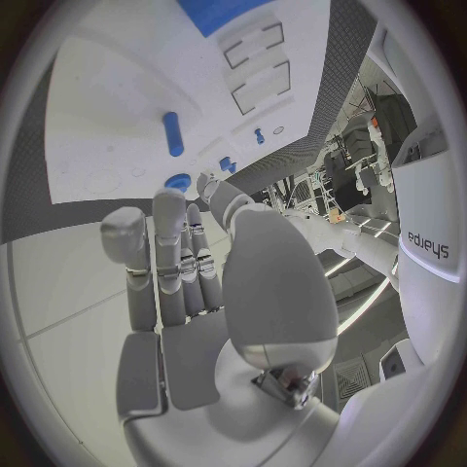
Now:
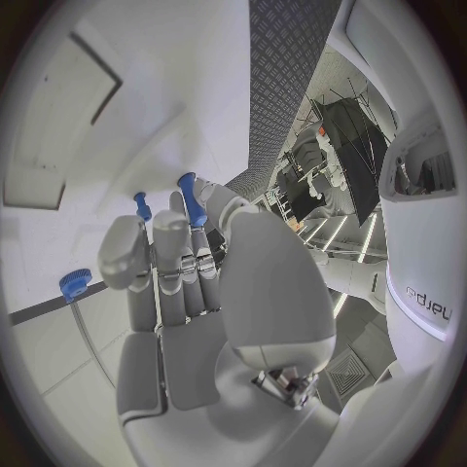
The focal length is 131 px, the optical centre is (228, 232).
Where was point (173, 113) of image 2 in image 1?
[286, 96]
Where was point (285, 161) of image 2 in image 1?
[334, 144]
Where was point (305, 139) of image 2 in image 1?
[356, 126]
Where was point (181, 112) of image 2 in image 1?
[289, 96]
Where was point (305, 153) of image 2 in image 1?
[354, 140]
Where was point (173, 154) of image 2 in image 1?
[279, 113]
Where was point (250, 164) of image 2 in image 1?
[309, 133]
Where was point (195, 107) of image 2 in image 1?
[294, 95]
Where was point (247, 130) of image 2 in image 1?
[312, 110]
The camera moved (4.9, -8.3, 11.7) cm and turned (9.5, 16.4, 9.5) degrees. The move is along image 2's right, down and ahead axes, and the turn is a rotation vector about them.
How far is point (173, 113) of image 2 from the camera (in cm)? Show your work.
In image 1: (286, 96)
Lens distortion: too large to triangulate
Estimated depth ≈ 6.6 cm
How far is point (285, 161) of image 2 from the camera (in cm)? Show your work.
In image 1: (334, 144)
Lens distortion: too large to triangulate
Estimated depth ≈ 186.3 cm
